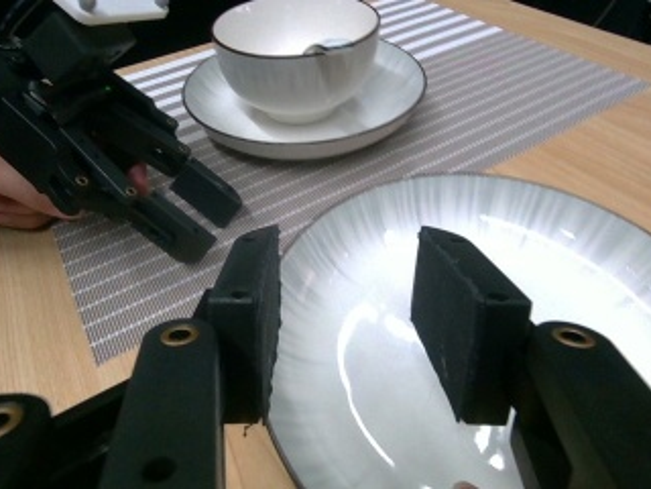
Along the viewing direction, how far away is the wide white dark-rimmed plate @ (586, 306)? No need to be exact. 20 centimetres
How far does the spot at (350, 123) lie from the point of view of this shot? No need to be exact. 33 centimetres
Report the depth value at the spot at (261, 308). No need to be exact. 7 centimetres
Tell me the distance between the camera and the spot at (350, 31). No need to be exact. 32 centimetres
What is the depth value of the spot at (487, 190)? No need to be exact. 22 centimetres
How far back is the spot at (86, 119) relative to the spot at (237, 296), as seen by the camera? No need to be exact. 15 centimetres
How far does the wide white dark-rimmed plate @ (586, 306) sit from the spot at (116, 308)? No need to be exact. 23 centimetres
